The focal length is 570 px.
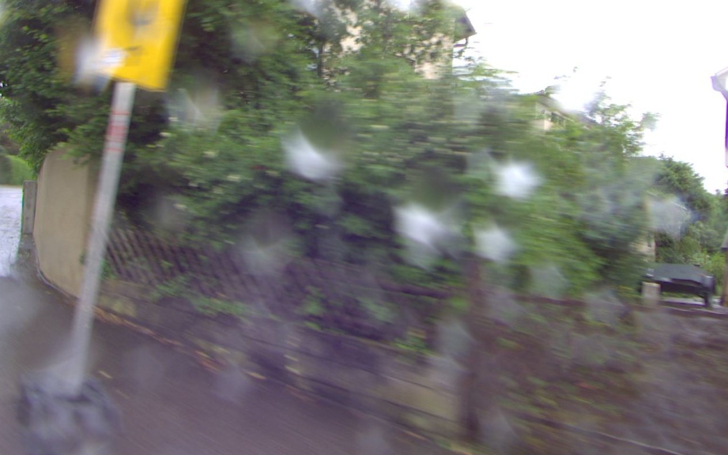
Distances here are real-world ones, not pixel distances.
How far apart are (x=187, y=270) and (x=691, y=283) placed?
1033cm

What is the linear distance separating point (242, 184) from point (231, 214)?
1.22 ft

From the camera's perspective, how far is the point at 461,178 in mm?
4605

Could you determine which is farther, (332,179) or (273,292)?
(273,292)

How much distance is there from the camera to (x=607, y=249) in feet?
24.3

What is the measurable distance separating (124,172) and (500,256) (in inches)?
179

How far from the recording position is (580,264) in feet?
22.9

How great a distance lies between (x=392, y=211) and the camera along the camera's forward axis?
197 inches

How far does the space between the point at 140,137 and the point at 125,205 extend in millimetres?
1048

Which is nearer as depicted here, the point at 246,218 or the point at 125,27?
the point at 125,27

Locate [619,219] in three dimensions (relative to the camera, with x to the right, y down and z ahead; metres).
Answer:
(3.27, -0.10, 7.31)

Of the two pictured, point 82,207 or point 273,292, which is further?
point 82,207

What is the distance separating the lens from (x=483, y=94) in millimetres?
5011

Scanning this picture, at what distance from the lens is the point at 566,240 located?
635 cm

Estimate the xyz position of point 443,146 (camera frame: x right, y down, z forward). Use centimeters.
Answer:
(66, -65, 470)

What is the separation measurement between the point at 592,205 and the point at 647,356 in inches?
76.0

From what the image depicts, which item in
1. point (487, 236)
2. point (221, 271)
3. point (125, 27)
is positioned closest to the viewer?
point (125, 27)

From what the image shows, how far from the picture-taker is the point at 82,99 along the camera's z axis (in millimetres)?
6763

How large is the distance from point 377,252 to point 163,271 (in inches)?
101

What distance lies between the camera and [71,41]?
23.2ft

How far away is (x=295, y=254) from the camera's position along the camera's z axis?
5.33 metres

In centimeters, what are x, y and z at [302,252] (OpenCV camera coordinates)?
(-61, 24, 566)

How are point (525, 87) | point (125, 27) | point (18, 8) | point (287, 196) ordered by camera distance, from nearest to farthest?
point (125, 27) < point (525, 87) < point (287, 196) < point (18, 8)
